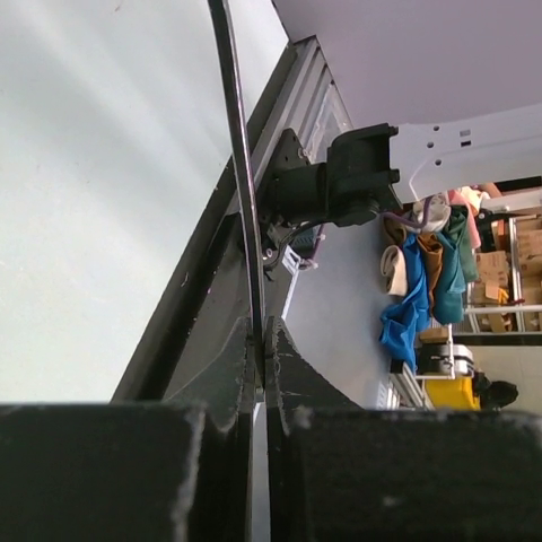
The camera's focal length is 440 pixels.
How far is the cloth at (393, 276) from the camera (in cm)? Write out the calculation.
Real size ≈ 9.4 cm
Opposite edges: (391, 246), (395, 294)
Apparent size = √((395 − 391)² + (294 − 246)²) = 48 px
Distance from the camera = focal length × real size / apparent size = 440 × 9.4 / 48 = 86.2 cm
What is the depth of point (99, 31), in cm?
32.7
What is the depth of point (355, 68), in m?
0.698
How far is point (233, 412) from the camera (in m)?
0.073
